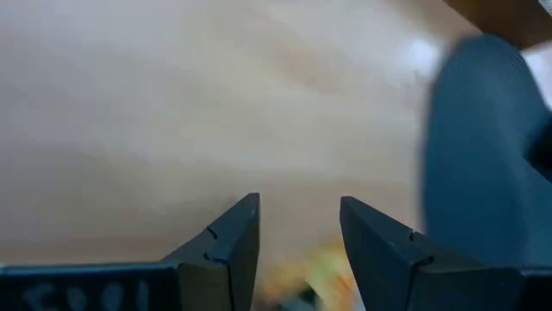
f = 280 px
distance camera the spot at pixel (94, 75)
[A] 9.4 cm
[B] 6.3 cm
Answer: [A] 9.4 cm
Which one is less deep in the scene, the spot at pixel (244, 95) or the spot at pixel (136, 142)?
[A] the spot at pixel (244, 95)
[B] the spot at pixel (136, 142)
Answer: [B] the spot at pixel (136, 142)
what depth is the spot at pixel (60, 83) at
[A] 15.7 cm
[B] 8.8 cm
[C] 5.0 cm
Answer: [B] 8.8 cm
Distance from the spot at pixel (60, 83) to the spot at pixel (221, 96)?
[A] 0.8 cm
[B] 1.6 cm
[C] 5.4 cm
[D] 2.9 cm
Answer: [C] 5.4 cm
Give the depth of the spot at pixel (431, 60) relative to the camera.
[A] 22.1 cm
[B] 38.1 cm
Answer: [A] 22.1 cm
